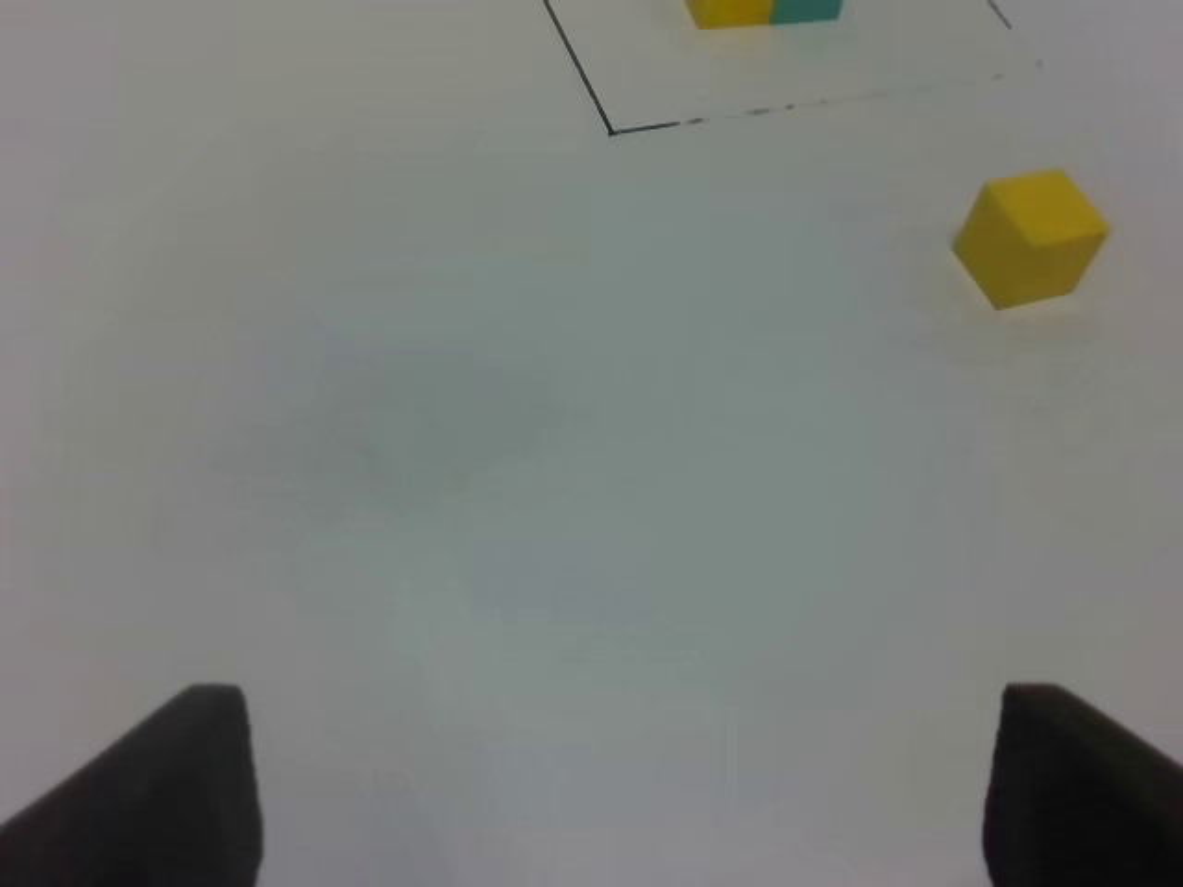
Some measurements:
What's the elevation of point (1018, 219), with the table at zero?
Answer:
approximately 1.5in
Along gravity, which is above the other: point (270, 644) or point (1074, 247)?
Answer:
point (1074, 247)
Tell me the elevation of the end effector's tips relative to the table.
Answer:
approximately 8.5in
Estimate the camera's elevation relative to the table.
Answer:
approximately 13.2in
